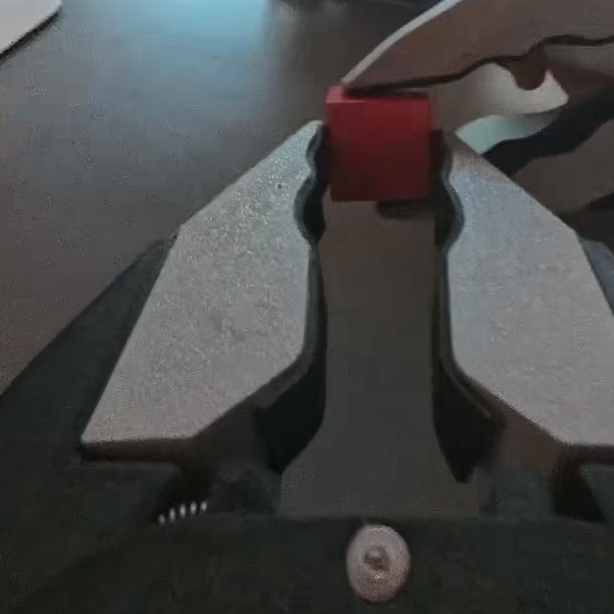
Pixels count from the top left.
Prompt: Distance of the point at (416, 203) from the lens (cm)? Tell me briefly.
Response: In camera coordinates, the point at (416, 203) has a depth of 13.7 centimeters.

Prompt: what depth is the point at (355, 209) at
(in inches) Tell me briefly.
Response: The point at (355, 209) has a depth from the camera of 10.2 inches.

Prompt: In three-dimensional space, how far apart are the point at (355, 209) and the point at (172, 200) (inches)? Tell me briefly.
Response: From the point at (355, 209) to the point at (172, 200) it is 3.3 inches.

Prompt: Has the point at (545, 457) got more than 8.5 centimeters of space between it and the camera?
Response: No.

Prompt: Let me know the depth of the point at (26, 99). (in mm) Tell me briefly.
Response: In this image, the depth of the point at (26, 99) is roughly 280 millimeters.

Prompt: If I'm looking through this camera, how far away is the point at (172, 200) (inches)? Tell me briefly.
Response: From the lens, the point at (172, 200) is about 10.0 inches away.

